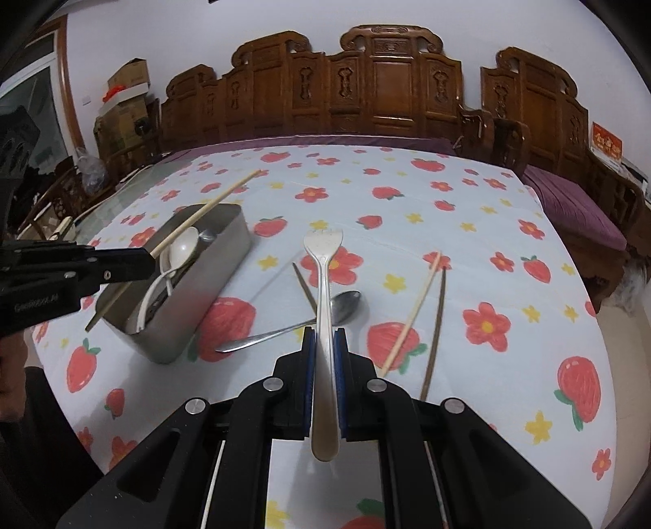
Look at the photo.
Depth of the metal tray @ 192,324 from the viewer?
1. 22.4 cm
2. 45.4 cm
1.
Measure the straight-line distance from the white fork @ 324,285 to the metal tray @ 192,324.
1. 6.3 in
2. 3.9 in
1.
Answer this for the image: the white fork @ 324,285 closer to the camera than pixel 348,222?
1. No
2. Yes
2.
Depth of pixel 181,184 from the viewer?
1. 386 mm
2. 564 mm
2.
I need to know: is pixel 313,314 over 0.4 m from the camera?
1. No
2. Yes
1.
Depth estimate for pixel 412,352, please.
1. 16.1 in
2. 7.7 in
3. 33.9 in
2.
